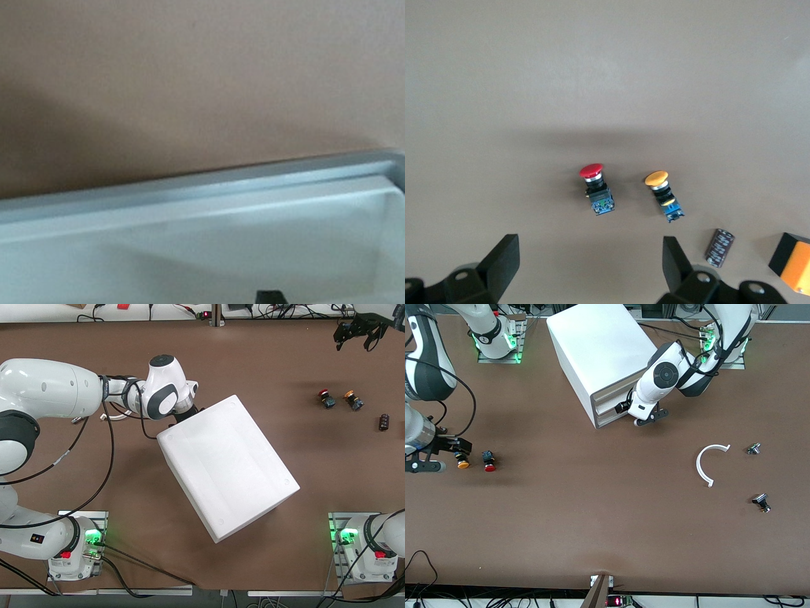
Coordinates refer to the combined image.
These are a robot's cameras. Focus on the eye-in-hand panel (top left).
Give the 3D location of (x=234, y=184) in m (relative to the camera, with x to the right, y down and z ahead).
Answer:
(0.013, 0.013, 0.231)

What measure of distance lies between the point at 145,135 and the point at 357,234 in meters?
0.099

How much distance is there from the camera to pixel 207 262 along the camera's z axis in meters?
0.230

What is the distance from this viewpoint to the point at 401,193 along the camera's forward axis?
0.227 metres

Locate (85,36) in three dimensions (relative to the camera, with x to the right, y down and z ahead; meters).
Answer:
(-0.046, -0.046, 0.204)

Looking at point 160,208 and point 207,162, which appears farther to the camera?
point 207,162

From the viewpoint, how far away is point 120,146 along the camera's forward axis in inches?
9.12

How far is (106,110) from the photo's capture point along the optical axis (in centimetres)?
22.2

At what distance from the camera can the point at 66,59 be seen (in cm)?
20.7

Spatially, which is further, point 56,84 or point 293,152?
point 293,152

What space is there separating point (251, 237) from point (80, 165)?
0.079 metres

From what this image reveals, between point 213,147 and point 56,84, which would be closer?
point 56,84

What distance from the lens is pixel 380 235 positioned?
0.238 meters

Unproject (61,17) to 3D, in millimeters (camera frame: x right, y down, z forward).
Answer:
(-55, -52, 198)

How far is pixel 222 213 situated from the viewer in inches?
8.74

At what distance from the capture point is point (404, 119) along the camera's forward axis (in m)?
0.252

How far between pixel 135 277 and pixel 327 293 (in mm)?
85

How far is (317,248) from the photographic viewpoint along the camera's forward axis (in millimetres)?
236

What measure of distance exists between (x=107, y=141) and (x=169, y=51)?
0.157ft

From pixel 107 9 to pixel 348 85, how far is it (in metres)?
0.109

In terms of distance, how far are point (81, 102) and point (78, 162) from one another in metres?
0.029
